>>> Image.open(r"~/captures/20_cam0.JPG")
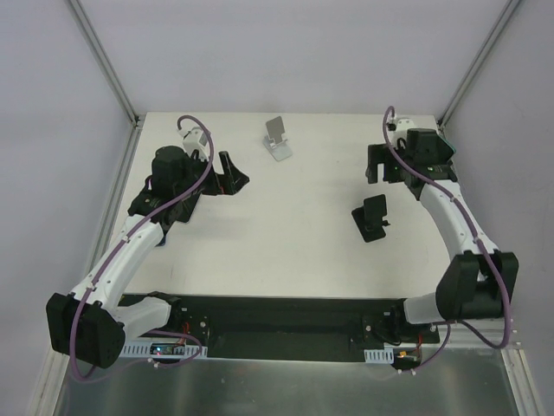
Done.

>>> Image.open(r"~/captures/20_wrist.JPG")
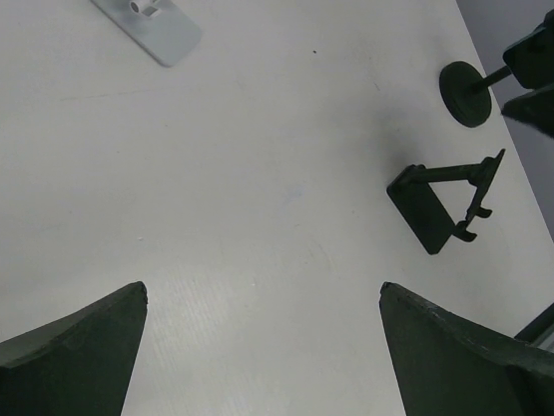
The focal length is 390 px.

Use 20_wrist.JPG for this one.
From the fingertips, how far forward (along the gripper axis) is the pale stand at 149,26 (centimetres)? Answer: That'd be 33.9 cm.
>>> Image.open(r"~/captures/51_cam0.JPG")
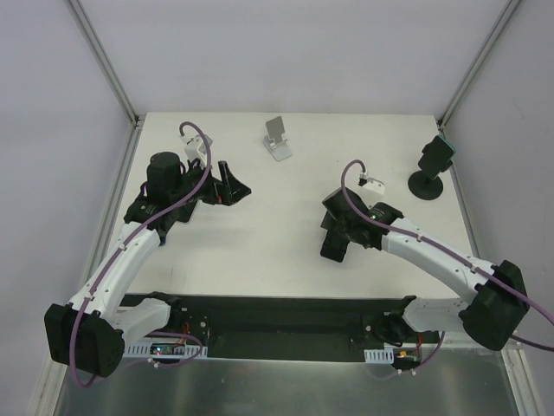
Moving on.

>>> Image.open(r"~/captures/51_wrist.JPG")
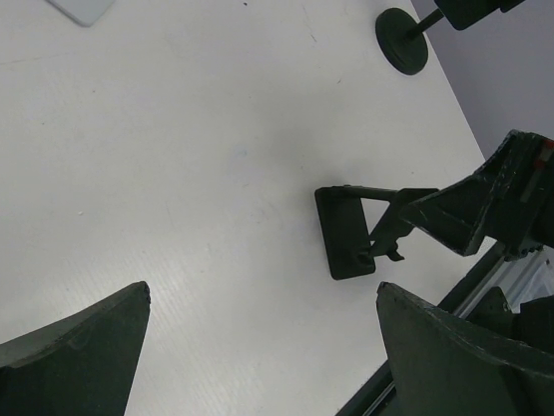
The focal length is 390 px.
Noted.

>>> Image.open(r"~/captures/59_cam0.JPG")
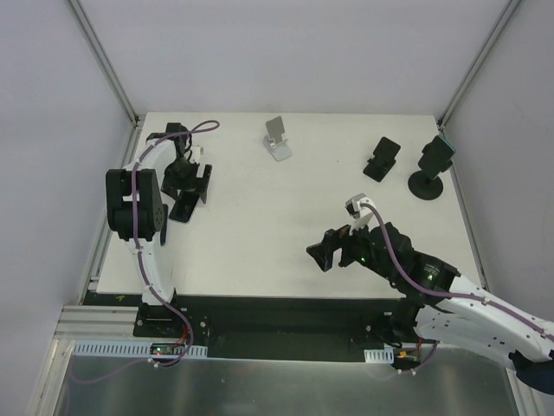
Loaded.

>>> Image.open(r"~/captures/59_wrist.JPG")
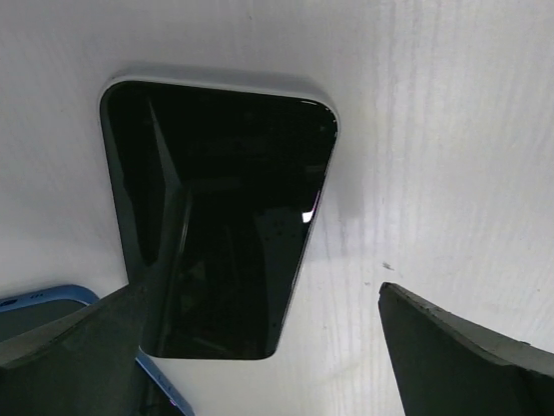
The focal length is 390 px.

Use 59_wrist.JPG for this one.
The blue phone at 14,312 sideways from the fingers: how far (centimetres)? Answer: 10.8 cm to the left to line up with the blue phone at 14,312.
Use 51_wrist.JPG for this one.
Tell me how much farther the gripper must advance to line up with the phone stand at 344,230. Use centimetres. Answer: 23.4 cm along the approach axis.
